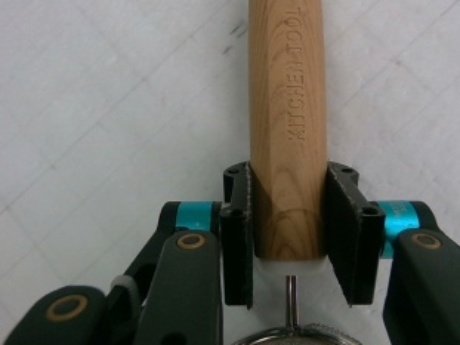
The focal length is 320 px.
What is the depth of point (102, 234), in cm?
11.9
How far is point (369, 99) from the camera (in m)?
0.112
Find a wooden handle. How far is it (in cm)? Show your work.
Position in the image: (287, 98)
Edge pixels: (250, 130), (324, 129)
Apparent size = √((324 - 250)² + (130 - 129)²) = 74 px
Real size ≈ 2.0 cm
Distance from the camera = focal length × real size / apparent size = 320 × 2.0 / 74 = 8.6 cm
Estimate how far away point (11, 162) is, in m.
0.125
